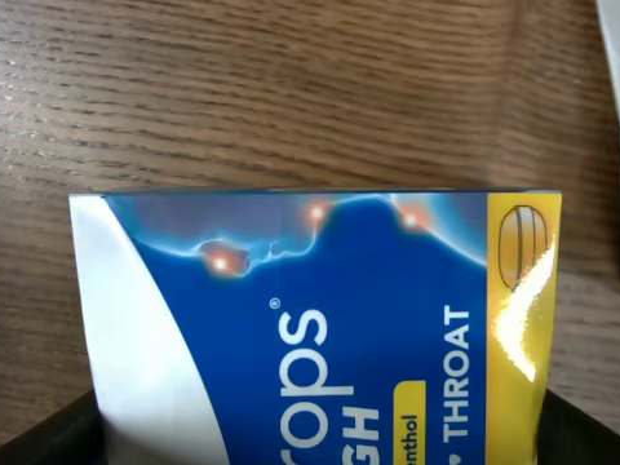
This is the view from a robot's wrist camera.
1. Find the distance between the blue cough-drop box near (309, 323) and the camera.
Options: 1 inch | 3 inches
3 inches
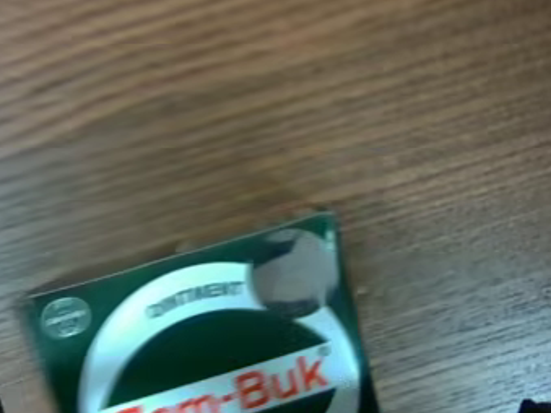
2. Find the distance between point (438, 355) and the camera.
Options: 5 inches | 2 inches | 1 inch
5 inches
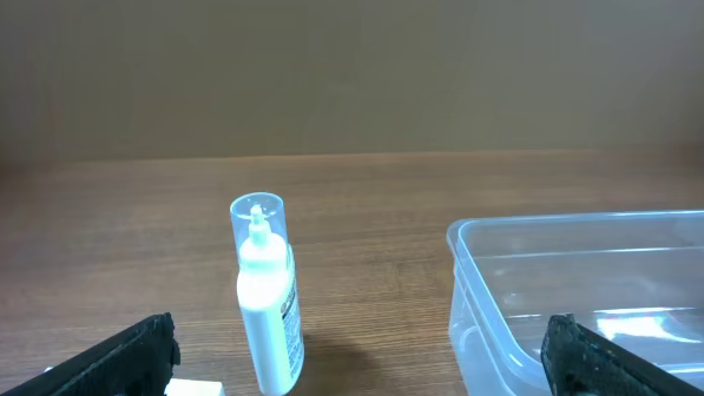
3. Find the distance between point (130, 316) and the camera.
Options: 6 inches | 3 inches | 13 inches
13 inches
